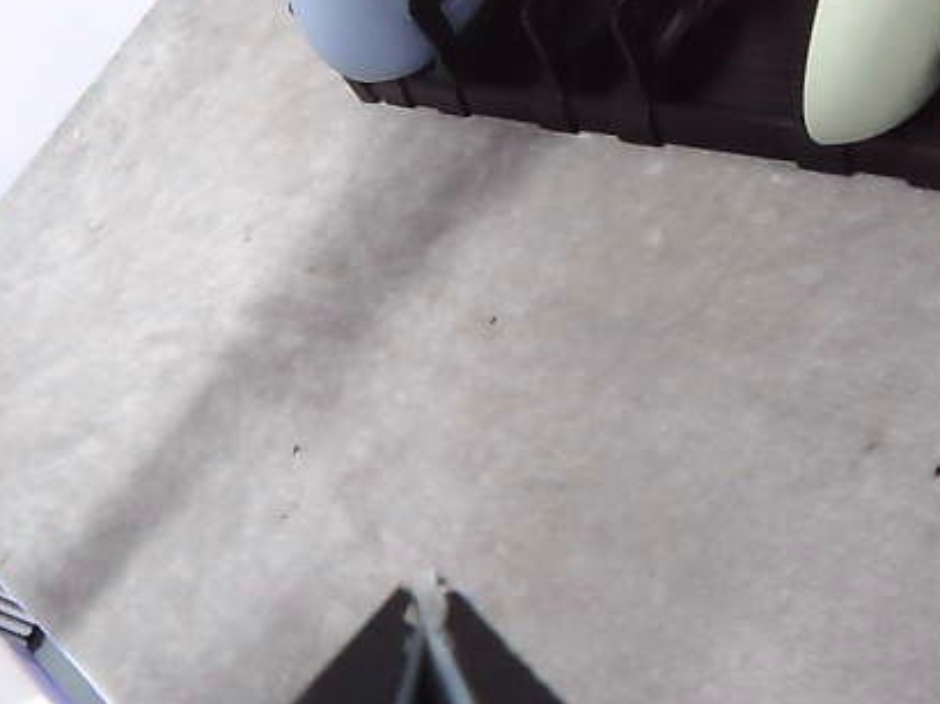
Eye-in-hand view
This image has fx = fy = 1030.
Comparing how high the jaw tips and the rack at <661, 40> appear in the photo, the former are lower.
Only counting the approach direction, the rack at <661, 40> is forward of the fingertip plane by 39.4 centimeters.
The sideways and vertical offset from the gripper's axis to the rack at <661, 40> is 10.5 centimeters to the right and 5.8 centimeters up.
